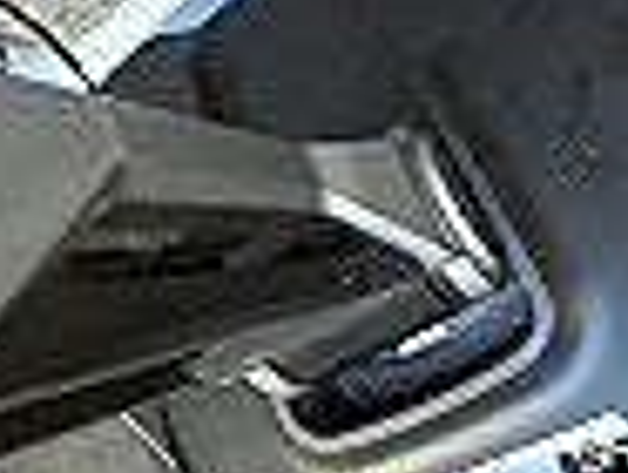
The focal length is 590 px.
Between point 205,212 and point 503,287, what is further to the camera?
point 503,287

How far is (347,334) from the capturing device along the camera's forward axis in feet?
1.243

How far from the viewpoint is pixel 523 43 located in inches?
15.60

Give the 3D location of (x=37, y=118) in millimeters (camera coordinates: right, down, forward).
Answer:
(-65, -28, 152)

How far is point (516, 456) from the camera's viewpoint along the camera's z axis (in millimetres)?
372

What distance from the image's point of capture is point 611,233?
35.4 cm

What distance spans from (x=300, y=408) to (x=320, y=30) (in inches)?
12.80

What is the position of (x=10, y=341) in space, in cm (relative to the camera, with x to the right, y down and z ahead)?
(-6.0, 2.1, 12.7)

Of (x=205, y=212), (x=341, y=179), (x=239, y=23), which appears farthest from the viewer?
(x=239, y=23)

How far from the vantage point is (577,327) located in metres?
0.360

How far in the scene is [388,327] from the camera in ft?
1.226

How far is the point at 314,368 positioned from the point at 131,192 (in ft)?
0.797

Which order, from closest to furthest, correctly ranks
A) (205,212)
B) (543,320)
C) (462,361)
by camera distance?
(205,212), (543,320), (462,361)

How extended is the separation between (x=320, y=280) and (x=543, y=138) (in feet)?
0.727

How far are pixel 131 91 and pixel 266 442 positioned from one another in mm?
354

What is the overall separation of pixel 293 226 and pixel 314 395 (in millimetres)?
235

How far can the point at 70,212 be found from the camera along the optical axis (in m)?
0.146

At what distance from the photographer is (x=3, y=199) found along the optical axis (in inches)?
5.26

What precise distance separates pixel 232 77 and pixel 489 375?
377mm

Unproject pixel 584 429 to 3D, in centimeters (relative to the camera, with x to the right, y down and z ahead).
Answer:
(17.1, 12.2, 35.2)

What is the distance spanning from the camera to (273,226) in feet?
0.812

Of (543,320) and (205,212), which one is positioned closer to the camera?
(205,212)

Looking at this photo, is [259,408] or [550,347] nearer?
[550,347]
